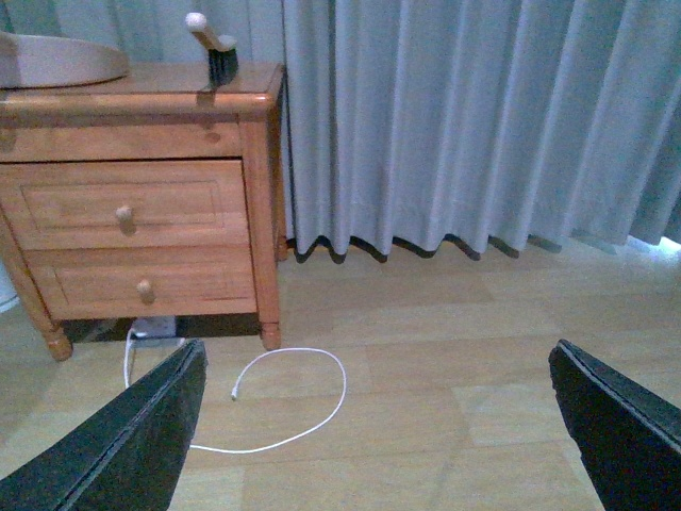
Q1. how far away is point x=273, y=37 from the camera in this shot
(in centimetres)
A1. approximately 82.7 centimetres

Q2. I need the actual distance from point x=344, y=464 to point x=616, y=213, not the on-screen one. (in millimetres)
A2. approximately 840 millimetres

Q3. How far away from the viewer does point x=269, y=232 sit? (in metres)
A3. approximately 0.718 metres

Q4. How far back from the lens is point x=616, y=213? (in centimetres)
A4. approximately 99.0 centimetres

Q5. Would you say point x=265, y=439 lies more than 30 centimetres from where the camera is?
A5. yes

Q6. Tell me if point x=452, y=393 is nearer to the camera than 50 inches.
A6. yes

